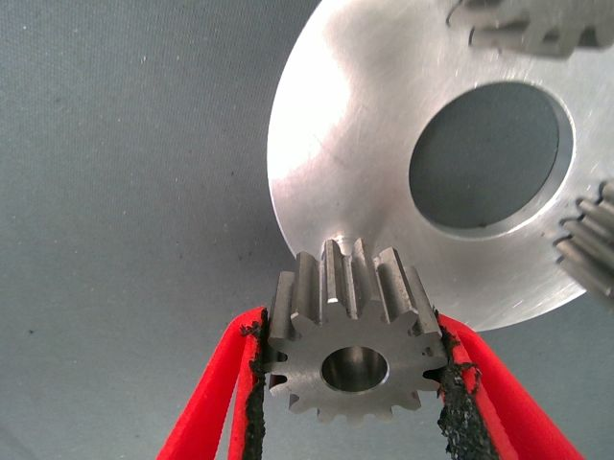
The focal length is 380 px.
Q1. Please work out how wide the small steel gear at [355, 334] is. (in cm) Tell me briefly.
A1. Best guess: 3.6 centimetres.

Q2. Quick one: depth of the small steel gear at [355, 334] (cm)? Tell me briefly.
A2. About 8.0 centimetres.

